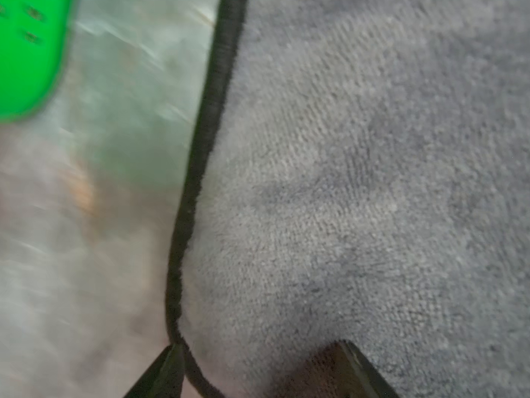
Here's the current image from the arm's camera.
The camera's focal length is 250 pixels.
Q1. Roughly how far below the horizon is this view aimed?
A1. approx. 77 deg

